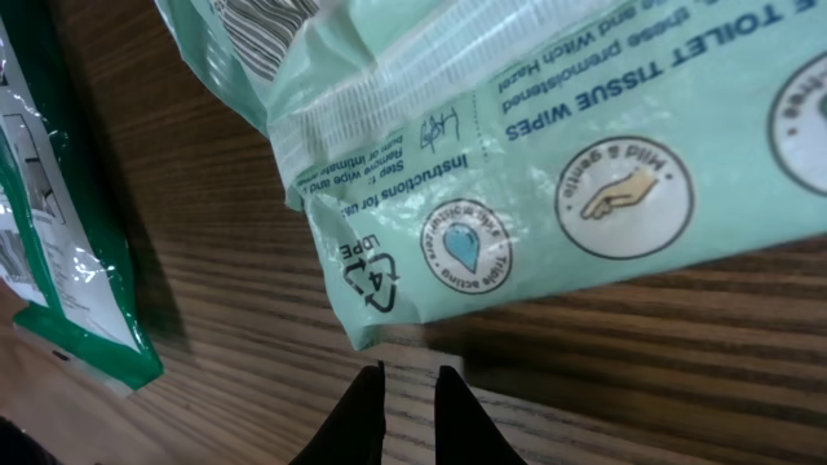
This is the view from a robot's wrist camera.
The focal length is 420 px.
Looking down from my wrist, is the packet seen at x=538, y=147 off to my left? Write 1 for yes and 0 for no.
0
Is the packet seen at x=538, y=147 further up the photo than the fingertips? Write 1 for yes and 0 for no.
1
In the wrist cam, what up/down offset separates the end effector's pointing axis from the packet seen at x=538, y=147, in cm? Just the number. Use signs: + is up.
6.0
